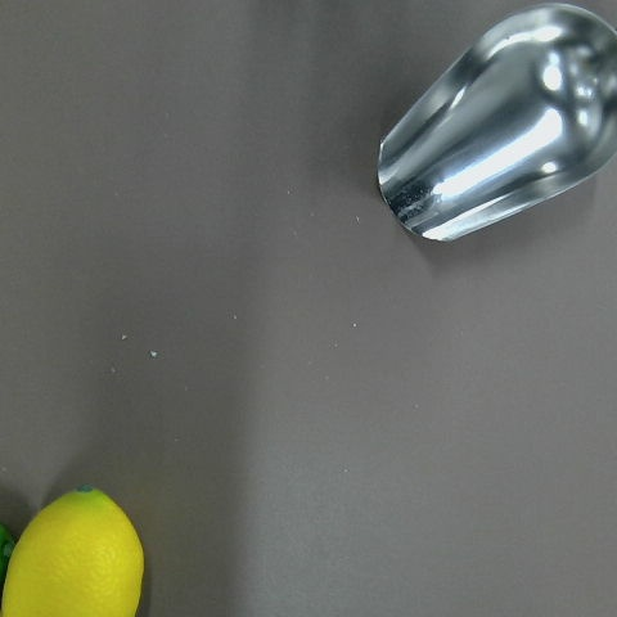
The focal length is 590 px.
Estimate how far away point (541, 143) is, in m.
0.34
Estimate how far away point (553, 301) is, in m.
0.36
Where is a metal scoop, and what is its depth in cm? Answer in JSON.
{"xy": [528, 115], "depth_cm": 33.7}
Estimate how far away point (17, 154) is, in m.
0.34
